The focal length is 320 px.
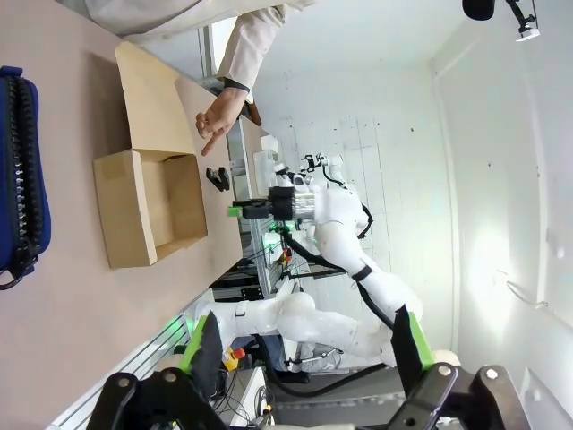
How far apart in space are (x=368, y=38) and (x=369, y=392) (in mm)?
3603

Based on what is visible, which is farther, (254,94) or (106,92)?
(254,94)

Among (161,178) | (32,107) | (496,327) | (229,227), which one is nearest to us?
(32,107)

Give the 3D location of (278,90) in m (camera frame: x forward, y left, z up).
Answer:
(3.287, 0.085, 1.393)

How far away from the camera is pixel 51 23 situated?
0.335 metres

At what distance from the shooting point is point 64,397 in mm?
318

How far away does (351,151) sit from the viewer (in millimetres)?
3318

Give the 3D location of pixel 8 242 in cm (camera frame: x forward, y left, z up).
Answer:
(21.8, 25.6, -2.0)

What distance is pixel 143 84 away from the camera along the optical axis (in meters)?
0.507

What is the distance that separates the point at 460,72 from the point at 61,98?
9.928ft

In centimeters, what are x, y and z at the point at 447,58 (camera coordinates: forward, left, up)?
(260.8, -155.6, 156.6)

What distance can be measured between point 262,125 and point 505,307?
116.20 inches

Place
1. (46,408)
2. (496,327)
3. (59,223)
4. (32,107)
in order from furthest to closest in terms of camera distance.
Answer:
1. (496,327)
2. (59,223)
3. (46,408)
4. (32,107)

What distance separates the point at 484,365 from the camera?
2.573 metres

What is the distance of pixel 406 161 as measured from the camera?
3.272 meters

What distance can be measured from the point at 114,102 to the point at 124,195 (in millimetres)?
206

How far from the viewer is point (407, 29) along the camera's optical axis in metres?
2.274

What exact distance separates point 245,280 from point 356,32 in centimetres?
219.7

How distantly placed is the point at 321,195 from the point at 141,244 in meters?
0.487

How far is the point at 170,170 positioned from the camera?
0.693 m

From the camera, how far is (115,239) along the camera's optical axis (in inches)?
18.57

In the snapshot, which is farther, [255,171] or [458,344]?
[458,344]

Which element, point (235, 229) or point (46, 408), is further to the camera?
point (235, 229)
